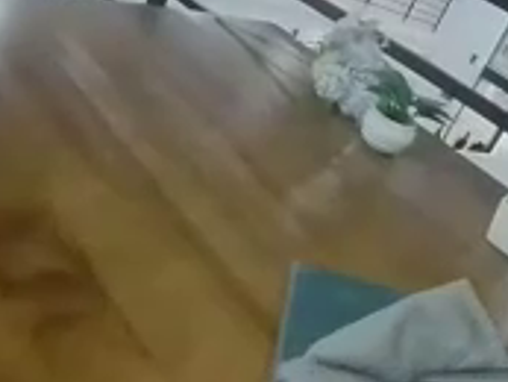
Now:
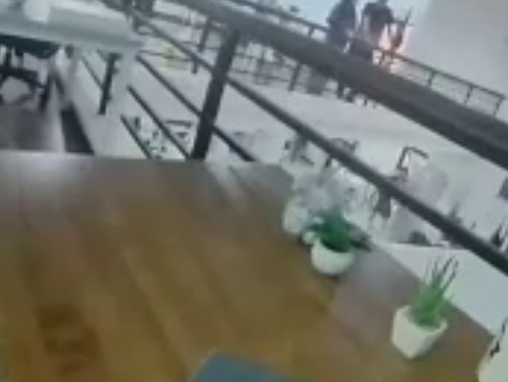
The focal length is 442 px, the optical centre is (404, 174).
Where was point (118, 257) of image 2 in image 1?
[101, 123]
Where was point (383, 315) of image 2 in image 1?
[473, 208]
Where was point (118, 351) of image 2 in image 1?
[138, 279]
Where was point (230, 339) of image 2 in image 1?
[304, 243]
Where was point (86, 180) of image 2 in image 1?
[35, 22]
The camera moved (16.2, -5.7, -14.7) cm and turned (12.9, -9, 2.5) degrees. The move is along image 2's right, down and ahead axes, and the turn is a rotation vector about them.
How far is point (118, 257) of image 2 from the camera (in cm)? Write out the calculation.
In image 1: (101, 123)
Lens distortion: too large to triangulate
Estimated depth ≈ 47.0 cm
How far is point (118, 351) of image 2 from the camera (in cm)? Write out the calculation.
In image 1: (138, 279)
Lens distortion: too large to triangulate
Estimated depth ≈ 35.0 cm
